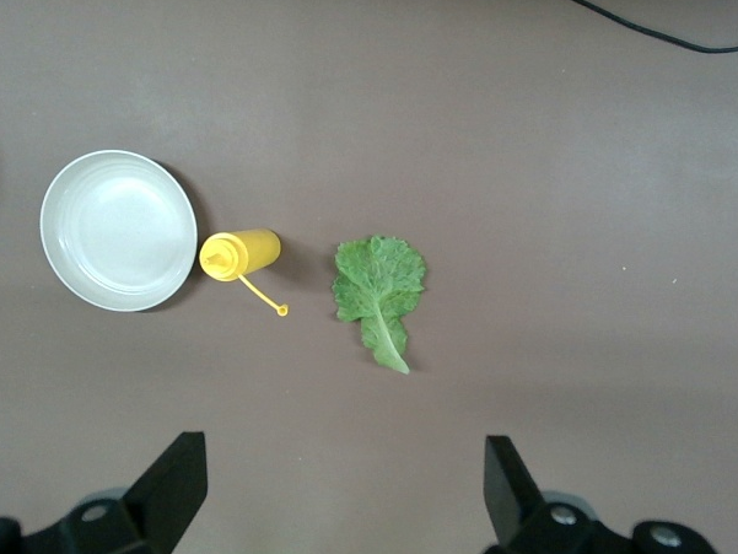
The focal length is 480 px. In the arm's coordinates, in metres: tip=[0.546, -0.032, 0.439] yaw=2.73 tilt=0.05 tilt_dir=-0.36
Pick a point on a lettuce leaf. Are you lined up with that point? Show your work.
Lettuce leaf: at (376, 286)
Where the gripper would land: (386, 281)
Gap right in the picture ≈ -0.012 m
Gap up in the picture ≈ -0.007 m
Picture right, in the arm's axes = (cos(yaw), sin(yaw)) = (cos(2.73), sin(2.73)) = (-0.916, 0.400)
Picture up, in the arm's axes = (-sin(yaw), cos(yaw)) = (-0.400, -0.916)
Move = gap right * picture right + gap up * picture up = -0.012 * (-0.916, 0.400) + (-0.007) * (-0.400, -0.916) = (0.014, 0.002) m
New position = tip + move = (0.546, -0.032) + (0.014, 0.002) = (0.560, -0.030) m
Length of the move = sqrt(0.014^2 + 0.002^2) = 0.014 m
Lined up (within 0.02 m)? 0.014 < 0.02, so yes
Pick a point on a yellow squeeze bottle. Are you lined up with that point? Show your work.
Yellow squeeze bottle: at (229, 256)
Where the gripper would land: (386, 281)
Gap right in the picture ≈ -0.150 m
Gap up in the picture ≈ 0.043 m
Picture right, in the arm's axes = (cos(yaw), sin(yaw)) = (cos(2.73), sin(2.73)) = (-0.916, 0.400)
Picture up, in the arm's axes = (-sin(yaw), cos(yaw)) = (-0.400, -0.916)
Move = gap right * picture right + gap up * picture up = -0.150 * (-0.916, 0.400) + 0.043 * (-0.400, -0.916) = (0.120, -0.099) m
New position = tip + move = (0.546, -0.032) + (0.120, -0.099) = (0.666, -0.131) m
Length of the move = sqrt(0.120^2 + (-0.099)^2) = 0.156 m
Lined up (within 0.02 m)? 0.156 >= 0.02, so no
